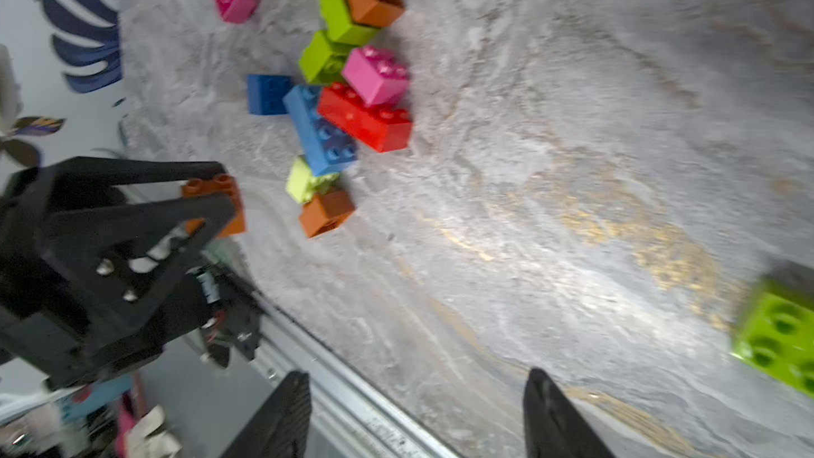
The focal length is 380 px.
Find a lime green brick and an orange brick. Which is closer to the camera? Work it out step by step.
Lime green brick: at (801, 341), depth ≈ 15.0 cm
Orange brick: at (328, 210), depth ≈ 29.0 cm
Comparison: 15.0 < 29.0
Closer to the camera: lime green brick
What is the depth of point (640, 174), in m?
0.189
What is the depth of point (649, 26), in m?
0.177
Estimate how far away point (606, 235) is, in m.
0.202
